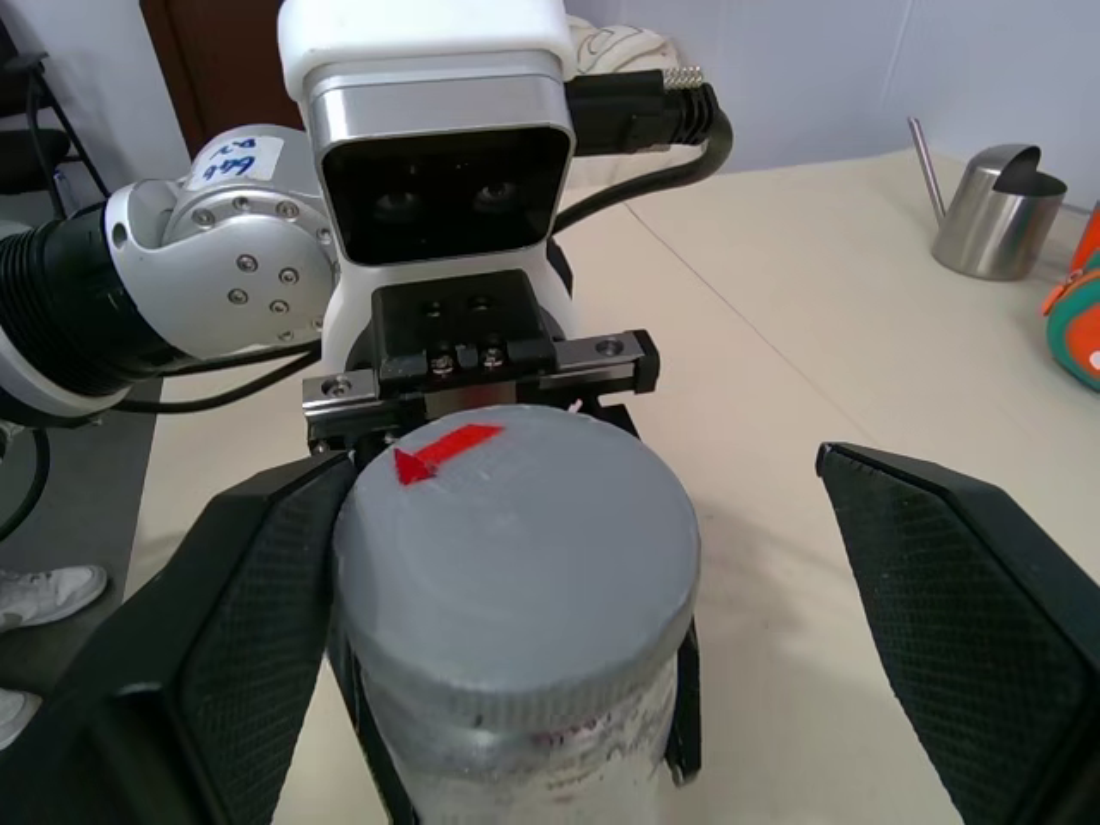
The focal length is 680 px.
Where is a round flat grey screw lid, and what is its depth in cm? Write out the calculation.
Pixel: (518, 550)
Edges: (337, 568), (698, 568)
Span in pixels = 698 − 337 = 361 px
Physical span ≈ 4.6 cm
Depth = focal length × physical span ÷ span in pixels = 680 × 4.6 ÷ 361 = 8.7 cm
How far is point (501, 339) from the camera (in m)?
0.141
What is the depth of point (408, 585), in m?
0.083
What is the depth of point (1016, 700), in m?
0.062
